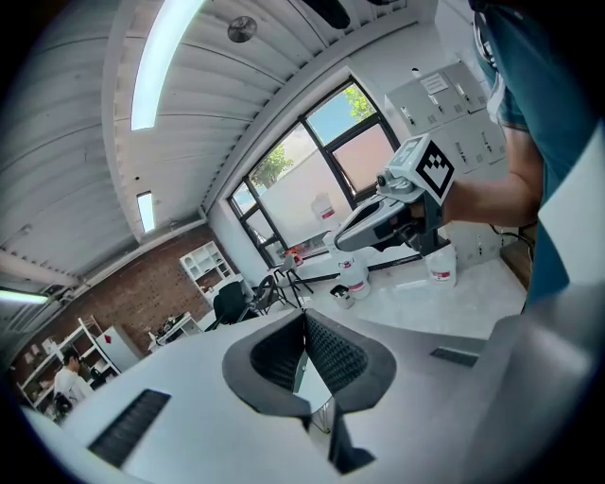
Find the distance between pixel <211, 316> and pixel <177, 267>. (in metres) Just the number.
1.68
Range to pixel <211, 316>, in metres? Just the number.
3.45
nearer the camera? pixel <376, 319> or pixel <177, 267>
pixel <376, 319>
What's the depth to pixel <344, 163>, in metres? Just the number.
2.11
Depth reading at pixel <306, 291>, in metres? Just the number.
2.83
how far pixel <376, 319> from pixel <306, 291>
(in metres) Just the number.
1.62
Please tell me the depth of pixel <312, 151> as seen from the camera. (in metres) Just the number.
2.23
